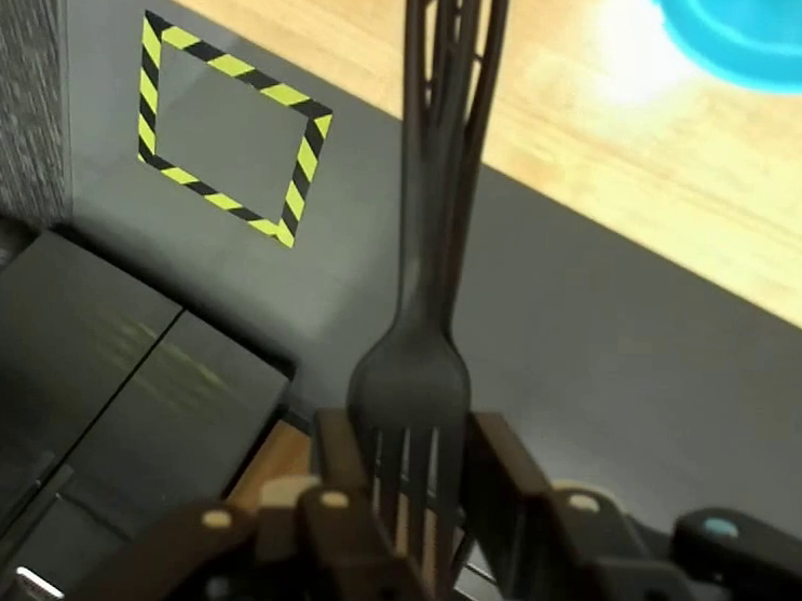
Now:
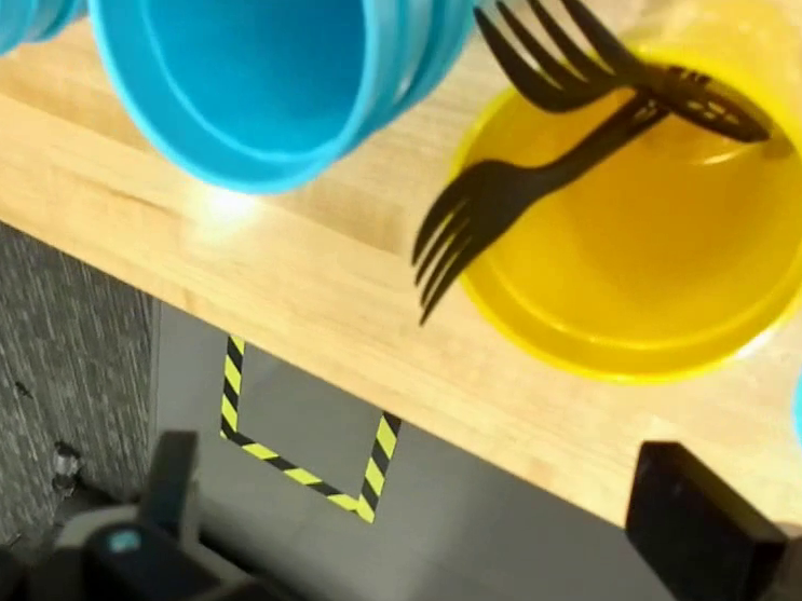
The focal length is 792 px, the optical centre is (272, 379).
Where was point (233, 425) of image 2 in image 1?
[151, 148]
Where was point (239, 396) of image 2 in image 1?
[156, 115]
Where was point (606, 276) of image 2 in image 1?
out of view
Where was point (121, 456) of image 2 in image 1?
[36, 183]
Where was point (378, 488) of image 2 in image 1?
[298, 212]
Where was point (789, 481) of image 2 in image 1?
[644, 109]
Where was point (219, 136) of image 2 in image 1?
out of view
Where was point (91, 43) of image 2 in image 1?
out of view
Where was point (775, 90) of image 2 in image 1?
out of view
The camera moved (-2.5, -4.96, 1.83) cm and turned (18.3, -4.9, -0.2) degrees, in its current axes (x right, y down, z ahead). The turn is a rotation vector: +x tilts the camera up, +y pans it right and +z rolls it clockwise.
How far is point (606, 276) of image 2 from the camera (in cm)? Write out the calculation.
Match in image 1: out of view, so can't triangulate
Estimated depth ~ 24.3 cm
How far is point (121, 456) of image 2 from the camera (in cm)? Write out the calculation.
Match in image 1: (36, 183)
Lens distortion: small
Without the rotation = (36, 183) rotated by (-18.3, 4.9, 0.2) degrees = (114, 441)
Parallax in y = 441 - 456 = -15 px
Pixels from centre = 441 - 379 = 62 px
Depth = (focal length * move down - pixels from centre * move ahead) / parallax = (792 * (-4.96) - 62 * 1.83) / (-15) = (-3928.32 - 113.46) / (-15) = -4041.78 / (-15) = 269.5 cm
